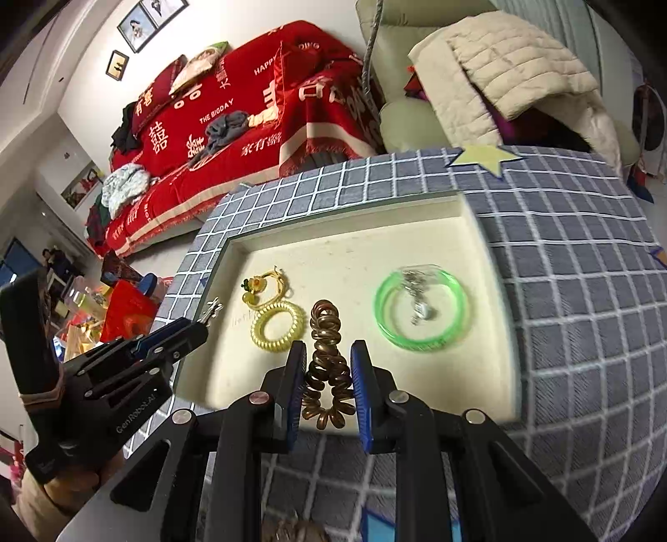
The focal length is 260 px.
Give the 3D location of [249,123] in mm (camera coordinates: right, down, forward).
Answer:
(-417, -877, 1147)

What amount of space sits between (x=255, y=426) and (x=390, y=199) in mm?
240

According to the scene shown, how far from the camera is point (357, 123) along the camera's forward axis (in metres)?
0.724

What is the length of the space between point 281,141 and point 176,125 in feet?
4.124

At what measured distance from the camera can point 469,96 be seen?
0.379 m

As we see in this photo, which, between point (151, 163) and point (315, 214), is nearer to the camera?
point (315, 214)

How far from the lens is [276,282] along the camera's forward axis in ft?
0.919

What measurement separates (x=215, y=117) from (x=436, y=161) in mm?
1576

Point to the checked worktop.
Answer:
(584, 375)

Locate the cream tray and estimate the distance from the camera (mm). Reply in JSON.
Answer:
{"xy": [417, 209], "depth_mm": 244}

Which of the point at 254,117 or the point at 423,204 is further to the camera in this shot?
the point at 254,117

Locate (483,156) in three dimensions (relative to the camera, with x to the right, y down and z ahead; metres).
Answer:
(0.222, -0.182, 0.279)

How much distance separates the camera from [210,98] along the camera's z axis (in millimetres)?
1191

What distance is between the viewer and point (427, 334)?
188mm

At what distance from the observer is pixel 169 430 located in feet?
0.175

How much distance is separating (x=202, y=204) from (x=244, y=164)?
0.363 metres

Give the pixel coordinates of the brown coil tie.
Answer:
(327,367)

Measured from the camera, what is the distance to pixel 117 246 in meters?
1.656

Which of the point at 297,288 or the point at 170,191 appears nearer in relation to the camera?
the point at 297,288

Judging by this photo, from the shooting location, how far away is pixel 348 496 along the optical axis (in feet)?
0.455
